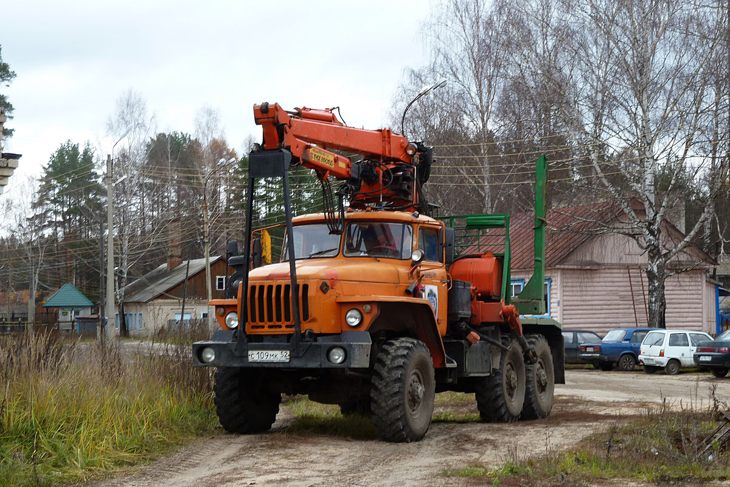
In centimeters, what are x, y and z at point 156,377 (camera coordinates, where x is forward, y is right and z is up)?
(1191, -270, -173)

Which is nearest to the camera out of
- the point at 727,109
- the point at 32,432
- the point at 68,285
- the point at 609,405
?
the point at 32,432

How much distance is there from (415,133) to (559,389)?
20.7m

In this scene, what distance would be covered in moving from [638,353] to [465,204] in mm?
12604

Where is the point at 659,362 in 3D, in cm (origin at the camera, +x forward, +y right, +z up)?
(2783, 889, -359)

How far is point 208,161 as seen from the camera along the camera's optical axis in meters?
59.7

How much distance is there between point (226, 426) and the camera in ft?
37.1

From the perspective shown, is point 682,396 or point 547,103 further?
point 547,103

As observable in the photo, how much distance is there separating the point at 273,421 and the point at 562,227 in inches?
855

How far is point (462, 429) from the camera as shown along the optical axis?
12.4 meters

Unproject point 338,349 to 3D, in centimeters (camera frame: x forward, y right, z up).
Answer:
(1012, -29, -116)

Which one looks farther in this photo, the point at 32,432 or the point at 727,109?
the point at 727,109

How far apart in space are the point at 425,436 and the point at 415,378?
95 cm

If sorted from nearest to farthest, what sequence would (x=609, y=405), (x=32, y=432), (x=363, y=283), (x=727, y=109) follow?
(x=32, y=432) < (x=363, y=283) < (x=609, y=405) < (x=727, y=109)

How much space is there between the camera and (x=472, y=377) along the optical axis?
1338 cm

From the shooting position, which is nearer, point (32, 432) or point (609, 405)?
point (32, 432)

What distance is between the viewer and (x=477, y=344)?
12.8 m

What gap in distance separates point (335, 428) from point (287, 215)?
327 centimetres

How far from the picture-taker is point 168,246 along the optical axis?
6366 centimetres

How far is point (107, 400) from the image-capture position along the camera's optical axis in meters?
10.0

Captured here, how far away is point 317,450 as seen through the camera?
394 inches

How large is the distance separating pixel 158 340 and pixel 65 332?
1.30 metres

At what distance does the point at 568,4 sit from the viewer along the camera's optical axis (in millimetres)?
30875
